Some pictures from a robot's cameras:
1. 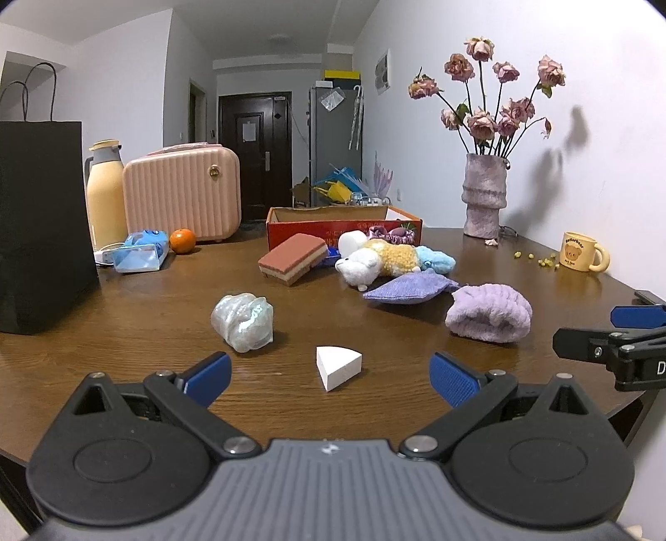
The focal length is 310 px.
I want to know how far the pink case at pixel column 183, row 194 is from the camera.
67.9 cm.
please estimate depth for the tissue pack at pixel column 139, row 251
53.0 cm.
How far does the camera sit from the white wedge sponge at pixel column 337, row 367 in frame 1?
26.3 cm.
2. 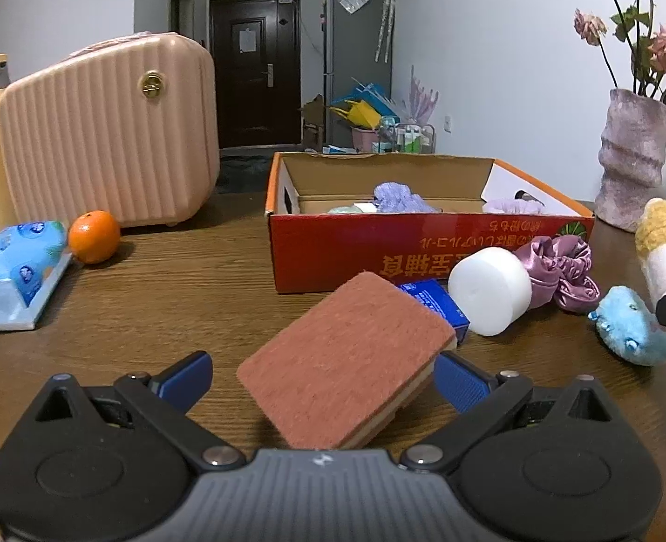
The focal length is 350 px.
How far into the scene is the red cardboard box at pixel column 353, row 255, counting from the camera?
27.3 cm.
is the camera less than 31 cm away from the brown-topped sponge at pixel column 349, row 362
Yep.
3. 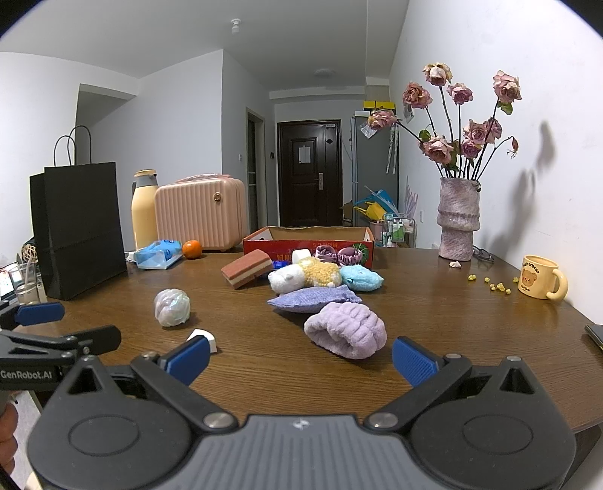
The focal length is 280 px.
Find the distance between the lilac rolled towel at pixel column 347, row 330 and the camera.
30.9 cm.
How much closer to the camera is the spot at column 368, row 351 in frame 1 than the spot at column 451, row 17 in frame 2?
106.4 cm.
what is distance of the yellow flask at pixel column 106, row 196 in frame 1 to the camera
64.7 cm.
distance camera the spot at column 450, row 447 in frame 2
6.3 cm.
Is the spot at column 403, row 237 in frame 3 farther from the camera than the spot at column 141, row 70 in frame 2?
Yep.
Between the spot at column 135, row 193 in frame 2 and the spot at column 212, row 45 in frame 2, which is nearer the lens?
The spot at column 135, row 193 in frame 2.
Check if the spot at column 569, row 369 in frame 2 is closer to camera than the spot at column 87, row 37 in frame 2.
Yep.
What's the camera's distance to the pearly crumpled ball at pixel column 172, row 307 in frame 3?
40.5 cm.
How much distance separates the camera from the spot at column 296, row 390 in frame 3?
28.3 cm.
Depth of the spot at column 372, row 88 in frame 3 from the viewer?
331.1 cm.
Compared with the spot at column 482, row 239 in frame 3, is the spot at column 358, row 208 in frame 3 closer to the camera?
Nope.
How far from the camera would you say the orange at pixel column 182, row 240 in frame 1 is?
64.7 cm.
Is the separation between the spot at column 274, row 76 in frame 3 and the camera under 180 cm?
Nope.
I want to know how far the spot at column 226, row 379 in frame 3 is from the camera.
29.8 cm.
